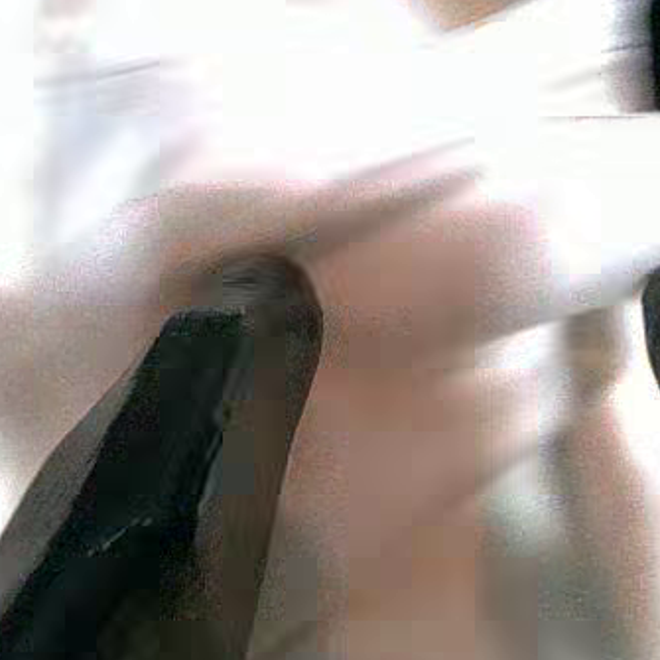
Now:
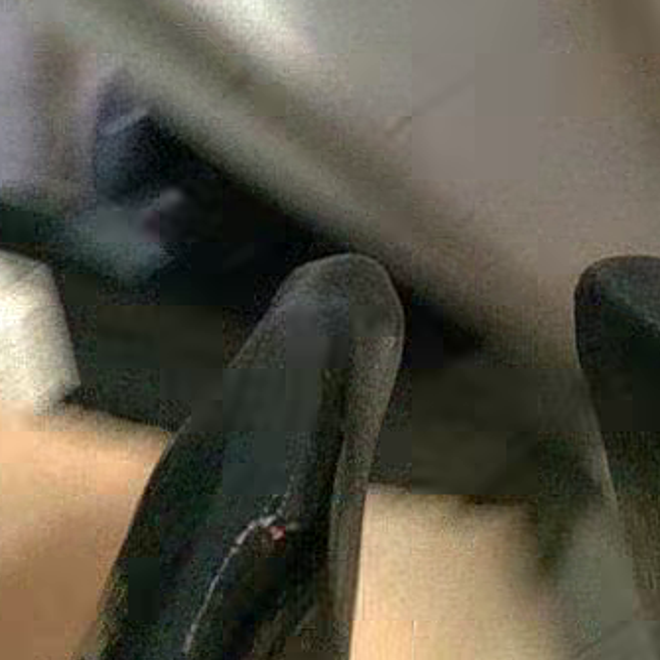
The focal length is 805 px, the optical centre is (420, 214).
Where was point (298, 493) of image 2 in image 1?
on the gripper
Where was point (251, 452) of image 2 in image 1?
on the gripper
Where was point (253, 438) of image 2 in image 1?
on the gripper
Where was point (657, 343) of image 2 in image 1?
on the gripper
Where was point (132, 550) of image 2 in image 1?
on the gripper
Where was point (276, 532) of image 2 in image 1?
on the gripper
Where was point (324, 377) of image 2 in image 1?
on the gripper
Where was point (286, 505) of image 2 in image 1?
on the gripper
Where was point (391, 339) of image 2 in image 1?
on the gripper
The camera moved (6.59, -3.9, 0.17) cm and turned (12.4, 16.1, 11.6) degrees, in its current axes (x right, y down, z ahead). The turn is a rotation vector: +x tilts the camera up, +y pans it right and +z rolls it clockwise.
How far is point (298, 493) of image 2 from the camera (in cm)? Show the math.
Match in image 1: it moves with the camera, so can't triangulate
Depth by eye: about 6.0 cm
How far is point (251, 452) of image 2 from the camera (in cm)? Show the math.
Match in image 1: it moves with the camera, so can't triangulate
Depth by eye: about 6.2 cm
